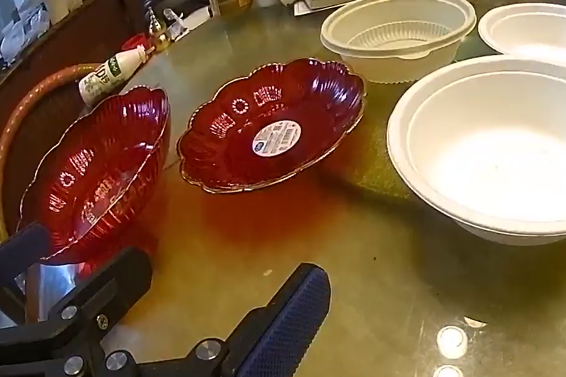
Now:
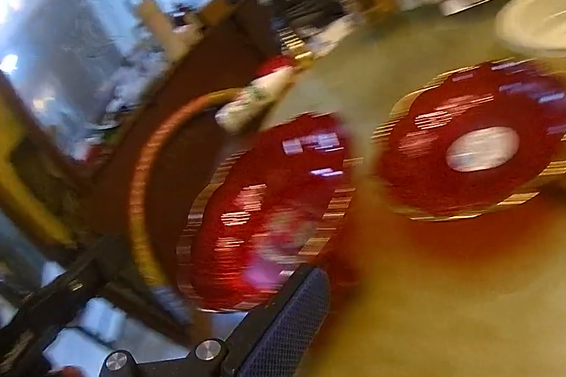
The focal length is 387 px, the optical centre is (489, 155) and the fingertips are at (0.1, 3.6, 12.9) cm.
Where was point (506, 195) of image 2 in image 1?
[278, 178]
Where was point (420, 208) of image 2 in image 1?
[208, 182]
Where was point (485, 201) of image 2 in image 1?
[261, 182]
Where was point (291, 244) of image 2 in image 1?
[106, 208]
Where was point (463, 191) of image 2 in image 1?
[250, 173]
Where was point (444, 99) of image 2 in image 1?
[255, 89]
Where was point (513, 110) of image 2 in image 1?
[310, 105]
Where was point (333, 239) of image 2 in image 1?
[132, 202]
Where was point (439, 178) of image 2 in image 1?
[233, 159]
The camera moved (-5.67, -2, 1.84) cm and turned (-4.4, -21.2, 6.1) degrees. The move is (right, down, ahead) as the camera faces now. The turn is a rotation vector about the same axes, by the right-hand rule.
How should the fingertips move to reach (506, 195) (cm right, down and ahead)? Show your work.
Same point in image 1: (278, 178)
Lens distortion: too large to triangulate
Estimated depth ≈ 23.3 cm
Right of the camera = (x − centre x) × depth ÷ focal length = (506 − 489) × 23.3 ÷ 387 = 1.0 cm
Down from the camera = (y − centre y) × depth ÷ focal length = (195 − 155) × 23.3 ÷ 387 = 2.4 cm
Offset = (right, down, depth) − fingertips = (1.0, 2.4, 23.3) − (0.1, 3.6, 12.9) = (0.9, -1.2, 10.4) cm
If I closed now, would that point be between the fingertips? no
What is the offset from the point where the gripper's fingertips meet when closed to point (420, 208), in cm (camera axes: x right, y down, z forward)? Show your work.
Same point in image 1: (208, 182)
Lens distortion: too large to triangulate
Estimated depth ≈ 25.0 cm
Right of the camera = (x − centre x) × depth ÷ focal length = (420 − 489) × 25.0 ÷ 387 = -4.5 cm
Down from the camera = (y − centre y) × depth ÷ focal length = (208 − 155) × 25.0 ÷ 387 = 3.4 cm
Offset = (right, down, depth) − fingertips = (-4.5, 3.4, 25.0) − (0.1, 3.6, 12.9) = (-4.6, -0.2, 12.1) cm
If I closed now, would that point be between the fingertips? no
